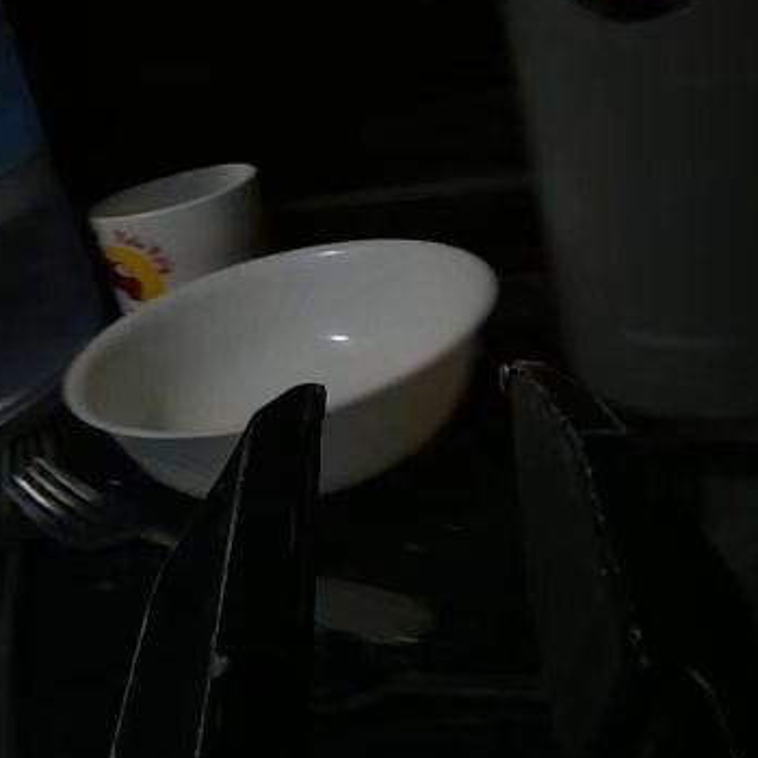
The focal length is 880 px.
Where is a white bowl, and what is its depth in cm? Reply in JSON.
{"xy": [371, 319], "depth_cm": 35.9}
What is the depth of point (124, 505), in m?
0.316
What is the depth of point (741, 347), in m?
0.278
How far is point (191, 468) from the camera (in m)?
0.279
